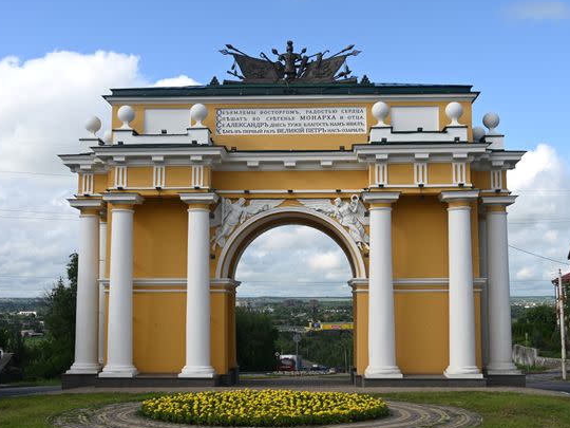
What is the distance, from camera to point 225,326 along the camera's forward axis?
74.6ft

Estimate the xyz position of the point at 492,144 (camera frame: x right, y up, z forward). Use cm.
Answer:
(652, 219, 2307)

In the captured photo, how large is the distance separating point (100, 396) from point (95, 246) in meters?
6.64

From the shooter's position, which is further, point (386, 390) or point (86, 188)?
point (86, 188)

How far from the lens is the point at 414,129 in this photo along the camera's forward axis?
2304 centimetres

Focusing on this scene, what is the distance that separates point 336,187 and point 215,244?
4129mm

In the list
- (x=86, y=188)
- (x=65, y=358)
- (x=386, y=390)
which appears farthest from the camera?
(x=65, y=358)

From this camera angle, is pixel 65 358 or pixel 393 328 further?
pixel 65 358

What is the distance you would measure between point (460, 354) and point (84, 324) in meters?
11.6

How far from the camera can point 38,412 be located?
15031 millimetres

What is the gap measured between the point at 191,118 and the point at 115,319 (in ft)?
21.3

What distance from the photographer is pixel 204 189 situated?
2212cm

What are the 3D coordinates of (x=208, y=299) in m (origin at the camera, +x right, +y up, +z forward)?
(-2.28, -2.55, 21.96)

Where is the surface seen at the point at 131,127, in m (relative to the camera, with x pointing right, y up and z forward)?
(-4.83, 2.72, 23.46)

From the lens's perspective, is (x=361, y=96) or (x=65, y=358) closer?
(x=361, y=96)

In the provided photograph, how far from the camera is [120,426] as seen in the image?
12.8 metres

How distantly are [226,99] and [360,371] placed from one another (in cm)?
941

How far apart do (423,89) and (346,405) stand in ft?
40.8

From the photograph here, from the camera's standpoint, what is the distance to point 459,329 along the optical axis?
21258 millimetres

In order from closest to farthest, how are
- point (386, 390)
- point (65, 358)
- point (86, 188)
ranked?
point (386, 390)
point (86, 188)
point (65, 358)

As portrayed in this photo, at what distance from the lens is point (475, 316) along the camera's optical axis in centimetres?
2180

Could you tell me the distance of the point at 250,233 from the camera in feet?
77.6

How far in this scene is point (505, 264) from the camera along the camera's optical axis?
22.5 meters
